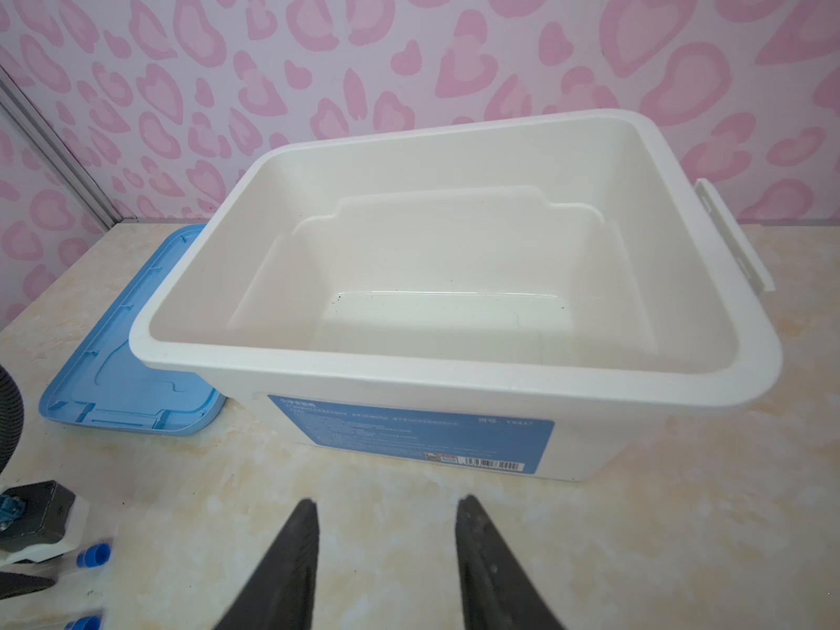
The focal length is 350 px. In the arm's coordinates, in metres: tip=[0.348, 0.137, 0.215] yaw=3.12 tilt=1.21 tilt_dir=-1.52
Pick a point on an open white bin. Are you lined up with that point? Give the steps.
Open white bin: at (454, 377)
Going straight down, the gripper lands at: (442, 603)
Error right in the image ~ 0.027 m
Error up in the image ~ 0.059 m
Image right, in the arm's axes = (cos(yaw), sin(yaw)) = (cos(3.12), sin(3.12)) = (-1.000, 0.022)
Image up, in the arm's axes = (-sin(yaw), cos(yaw)) = (-0.022, -1.000)
Move = error right * image right + error up * image up = 0.027 * (-1.000, 0.022) + 0.059 * (-0.022, -1.000) = (-0.028, -0.058) m
New position = tip + move = (0.348, 0.137) + (-0.028, -0.058) = (0.320, 0.079) m
Length of the move = sqrt((-0.028)**2 + (-0.058)**2) = 0.064 m
Lined up (within 0.02 m)? 0.064 >= 0.02, so no
